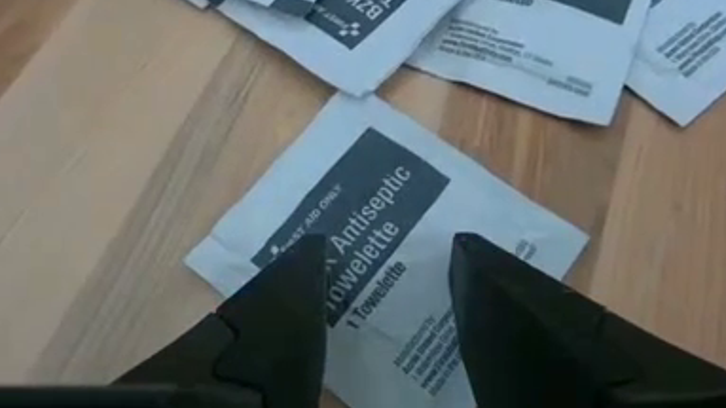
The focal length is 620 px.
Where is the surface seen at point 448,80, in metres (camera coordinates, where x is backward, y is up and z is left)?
(-0.125, 0.025, -0.017)

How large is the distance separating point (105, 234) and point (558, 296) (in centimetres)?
8.0

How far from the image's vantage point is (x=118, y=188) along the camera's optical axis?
11.7cm

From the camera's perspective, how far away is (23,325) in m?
0.107

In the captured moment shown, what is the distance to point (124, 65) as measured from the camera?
12.9 centimetres

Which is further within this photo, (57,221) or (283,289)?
(57,221)

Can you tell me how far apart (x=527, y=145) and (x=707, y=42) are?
0.045 metres

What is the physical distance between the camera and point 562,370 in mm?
69

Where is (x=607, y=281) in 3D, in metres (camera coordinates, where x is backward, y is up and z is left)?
(-0.108, -0.013, -0.042)

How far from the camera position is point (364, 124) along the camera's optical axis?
121 millimetres

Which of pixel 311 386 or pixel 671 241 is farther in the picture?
pixel 671 241

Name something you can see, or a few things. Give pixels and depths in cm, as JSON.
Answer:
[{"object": "single towelette packet", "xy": [381, 259], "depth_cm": 11.0}]

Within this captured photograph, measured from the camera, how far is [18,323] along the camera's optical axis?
0.350 ft

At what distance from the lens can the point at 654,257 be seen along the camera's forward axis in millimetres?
110

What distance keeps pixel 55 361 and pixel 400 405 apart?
5.9 centimetres

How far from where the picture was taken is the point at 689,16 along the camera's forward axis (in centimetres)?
12.8

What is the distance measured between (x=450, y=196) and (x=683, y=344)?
0.045m
